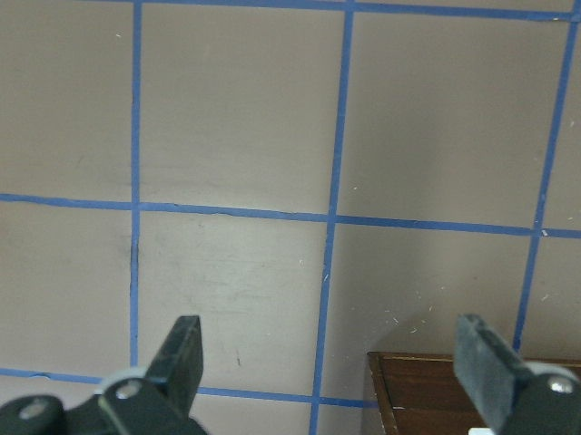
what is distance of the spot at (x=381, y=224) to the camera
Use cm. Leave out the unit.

50.3

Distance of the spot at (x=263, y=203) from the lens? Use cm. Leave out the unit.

50.7

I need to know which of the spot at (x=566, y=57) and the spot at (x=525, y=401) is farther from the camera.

spot at (x=566, y=57)

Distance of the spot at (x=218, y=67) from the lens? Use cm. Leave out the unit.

48.5

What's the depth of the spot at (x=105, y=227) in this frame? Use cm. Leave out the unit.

52.3

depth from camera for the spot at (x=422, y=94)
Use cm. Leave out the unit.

47.8

